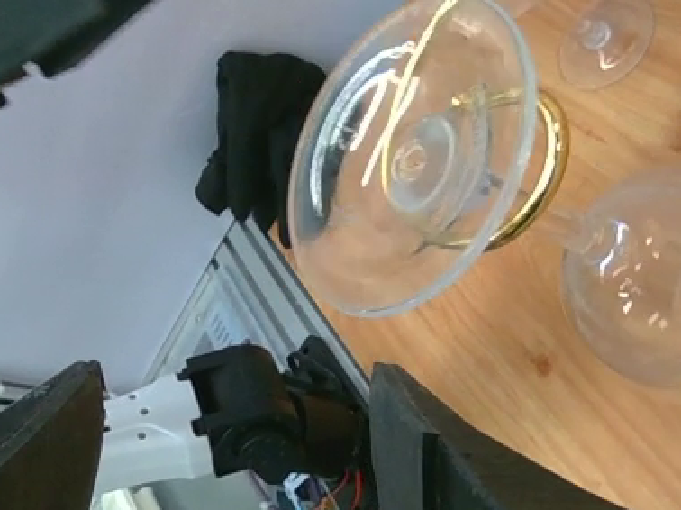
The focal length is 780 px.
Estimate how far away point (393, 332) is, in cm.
62.3
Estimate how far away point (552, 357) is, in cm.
50.1
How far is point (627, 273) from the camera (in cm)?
47.0
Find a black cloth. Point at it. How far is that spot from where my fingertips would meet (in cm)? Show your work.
Where the fingertips would meet: pixel (233, 382), depth: about 14.9 cm
Black cloth: pixel (269, 81), depth: about 72.2 cm
Forward = object depth - fingertip depth = 72.2 - 14.9 = 57.3 cm
Right of the fingertips: about 1.1 cm
Down from the fingertips: about -20.4 cm
Straight-line distance = sqrt(forward^2 + right^2 + down^2) = sqrt(57.3^2 + 1.1^2 + (-20.4)^2) = 60.8 cm
